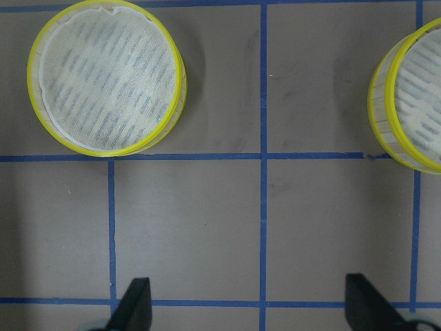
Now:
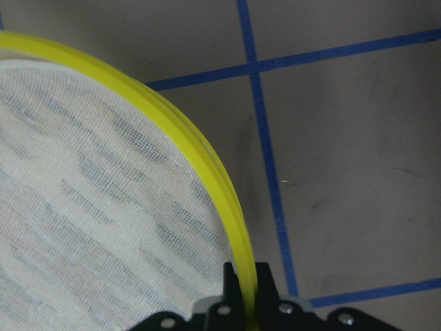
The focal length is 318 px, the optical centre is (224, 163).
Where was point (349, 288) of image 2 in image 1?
[300, 150]
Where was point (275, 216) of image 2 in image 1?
[261, 97]
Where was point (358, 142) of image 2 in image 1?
[320, 58]
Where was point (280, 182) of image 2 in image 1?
[268, 76]
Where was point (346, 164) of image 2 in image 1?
[311, 71]
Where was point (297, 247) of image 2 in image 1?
[271, 118]
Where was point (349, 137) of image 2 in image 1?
[315, 54]
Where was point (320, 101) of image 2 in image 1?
[301, 29]
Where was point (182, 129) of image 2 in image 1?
moved
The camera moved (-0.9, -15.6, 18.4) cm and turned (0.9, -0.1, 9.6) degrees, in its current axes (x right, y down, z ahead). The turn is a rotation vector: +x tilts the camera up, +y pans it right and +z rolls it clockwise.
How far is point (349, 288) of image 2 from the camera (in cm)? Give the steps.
Match in image 1: (300, 150)
Lens distortion: small
Without the rotation = (300, 150) rotated by (-0.9, 0.1, -9.6) degrees = (298, 142)
Shift in y = 142 - 288 = -146 px
Pixels from centre = 142 - 163 = -21 px
Depth = (focal length × move down - pixels from centre × move ahead) / shift = (318 × (-15.6) - (-21) × 18.4) / (-146) = (-4960.8 - (-386.4)) / (-146) = -4574.4 / (-146) = 31.3 cm
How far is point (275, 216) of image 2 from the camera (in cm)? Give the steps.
Match in image 1: (261, 97)
Lens distortion: small
Without the rotation = (261, 97) rotated by (-0.9, 0.1, -9.6) degrees = (250, 97)
Shift in y = 97 - 216 = -119 px
Pixels from centre = 97 - 163 = -66 px
Depth = (focal length × move down - pixels from centre × move ahead) / shift = (318 × (-15.6) - (-66) × 18.4) / (-119) = (-4960.8 - (-1214.4)) / (-119) = -3746.4 / (-119) = 31.5 cm
